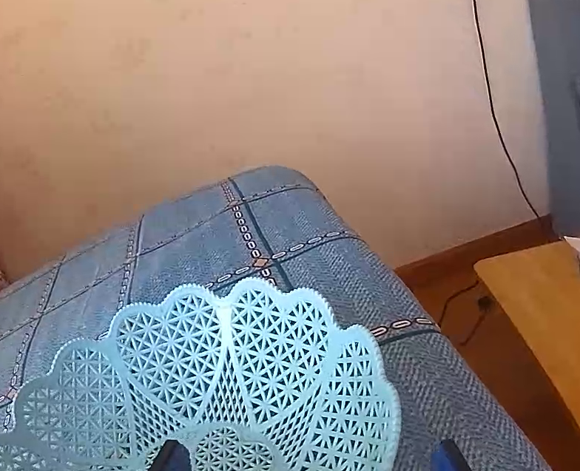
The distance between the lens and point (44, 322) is 425 mm.
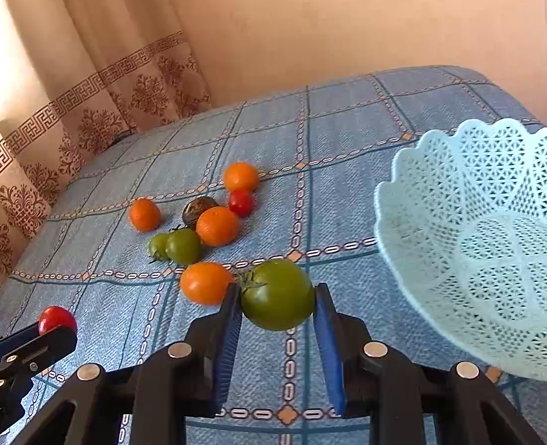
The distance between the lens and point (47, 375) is 218 mm.
